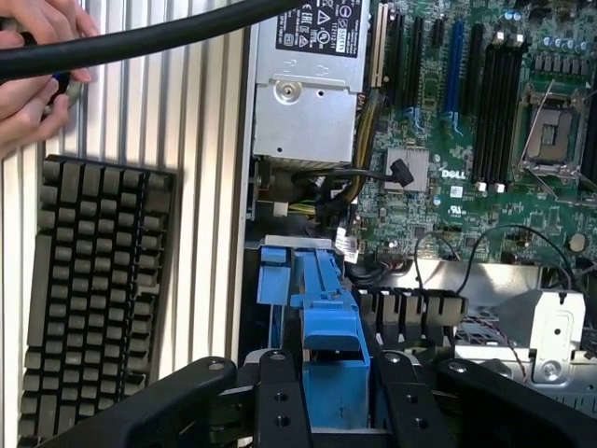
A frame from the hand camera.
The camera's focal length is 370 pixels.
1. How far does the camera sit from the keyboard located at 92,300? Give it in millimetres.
Approximately 364 mm.
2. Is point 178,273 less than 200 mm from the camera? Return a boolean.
False
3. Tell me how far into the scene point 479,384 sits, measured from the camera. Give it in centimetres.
Approximately 9.5 cm.
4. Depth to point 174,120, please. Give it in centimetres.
Approximately 38.5 cm.
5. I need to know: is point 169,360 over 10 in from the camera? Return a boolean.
True
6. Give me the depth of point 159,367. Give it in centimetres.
Approximately 40.6 cm.
